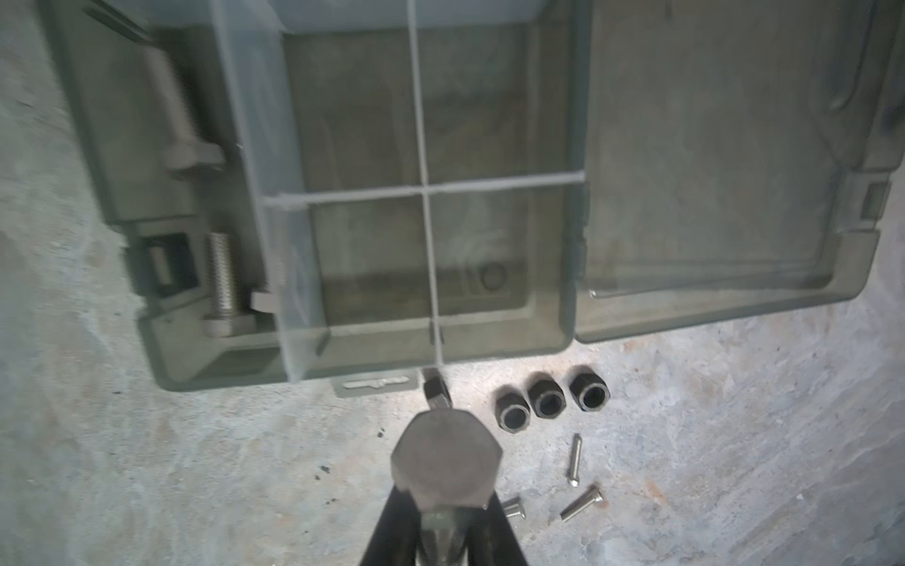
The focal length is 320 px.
Taking error as where the robot ended minus where it should be, in image x increasing rightward: if it should be at the hex bolt located at (227, 321) but ended at the thick silver hex-head bolt located at (448, 453), is the error positive or negative?
Answer: positive
If the thick silver hex-head bolt located at (448, 453) tows the thin screw located at (592, 498) behind it, which way is the pair heading in the image, right or left?
Answer: left
If you traced a finger across the picture starting from its right side, would it hit the thin screw located at (592, 498) after the hex bolt located at (227, 321)?
Answer: no
At a constant speed, which of the thick silver hex-head bolt located at (448, 453) or the thin screw located at (592, 498) would the camera reach later if heading straight for it?
Answer: the thin screw
